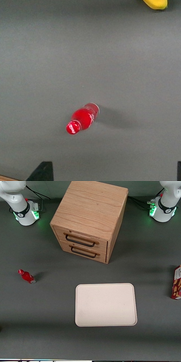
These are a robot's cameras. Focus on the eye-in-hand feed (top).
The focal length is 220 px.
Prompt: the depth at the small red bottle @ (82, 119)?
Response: 19.7 inches

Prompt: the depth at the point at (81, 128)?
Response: 19.5 inches

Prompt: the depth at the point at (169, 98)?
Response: 23.1 inches

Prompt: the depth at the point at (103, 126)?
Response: 24.9 inches

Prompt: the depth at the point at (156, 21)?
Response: 22.2 inches

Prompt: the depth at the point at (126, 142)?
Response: 24.7 inches

